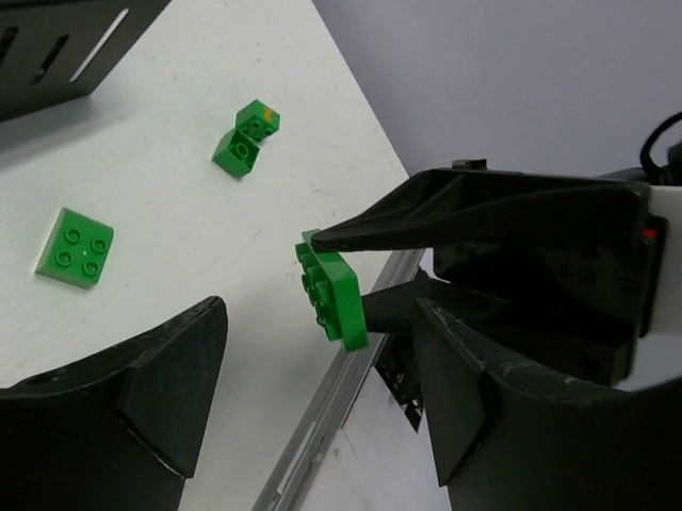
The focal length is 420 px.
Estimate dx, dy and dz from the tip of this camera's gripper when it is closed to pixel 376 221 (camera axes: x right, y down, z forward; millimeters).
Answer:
(25, -34, 39)

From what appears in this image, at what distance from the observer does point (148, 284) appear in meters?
0.312

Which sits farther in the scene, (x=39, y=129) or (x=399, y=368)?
(x=399, y=368)

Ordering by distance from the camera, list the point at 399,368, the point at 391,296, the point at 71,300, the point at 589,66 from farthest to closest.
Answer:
1. the point at 589,66
2. the point at 399,368
3. the point at 71,300
4. the point at 391,296

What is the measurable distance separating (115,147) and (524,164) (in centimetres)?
59.2

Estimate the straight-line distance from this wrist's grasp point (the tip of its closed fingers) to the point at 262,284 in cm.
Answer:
25.6

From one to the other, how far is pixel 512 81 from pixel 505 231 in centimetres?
54.3

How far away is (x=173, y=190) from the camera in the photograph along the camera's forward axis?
0.347 metres

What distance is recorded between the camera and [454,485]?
0.314 ft

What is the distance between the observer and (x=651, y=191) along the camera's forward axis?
0.155m

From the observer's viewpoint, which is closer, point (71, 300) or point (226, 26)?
point (71, 300)

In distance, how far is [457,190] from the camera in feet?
0.651

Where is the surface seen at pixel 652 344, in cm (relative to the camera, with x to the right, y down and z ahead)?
(50.4, 13.4, 65.2)

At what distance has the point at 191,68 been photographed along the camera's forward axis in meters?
0.393

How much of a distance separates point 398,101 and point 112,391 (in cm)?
69.1

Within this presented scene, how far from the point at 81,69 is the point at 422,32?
1.665 feet

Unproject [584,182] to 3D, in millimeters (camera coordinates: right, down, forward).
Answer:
(94, -29, 155)

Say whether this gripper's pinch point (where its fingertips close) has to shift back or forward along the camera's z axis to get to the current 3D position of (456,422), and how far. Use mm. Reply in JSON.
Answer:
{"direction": "back", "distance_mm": 56}

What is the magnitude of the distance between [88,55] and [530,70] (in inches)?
22.31

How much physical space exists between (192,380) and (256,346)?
267 mm

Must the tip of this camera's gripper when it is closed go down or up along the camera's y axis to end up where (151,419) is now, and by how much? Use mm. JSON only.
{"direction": "down", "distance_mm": 18}

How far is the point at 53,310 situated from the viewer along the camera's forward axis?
260 millimetres

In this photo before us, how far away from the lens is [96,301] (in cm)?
28.1

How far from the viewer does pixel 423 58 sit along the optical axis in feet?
2.077

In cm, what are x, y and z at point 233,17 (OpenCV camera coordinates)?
(-10.9, -26.7, 45.8)

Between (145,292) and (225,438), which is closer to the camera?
(145,292)

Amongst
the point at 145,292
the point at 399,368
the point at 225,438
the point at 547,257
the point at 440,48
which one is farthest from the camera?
the point at 440,48
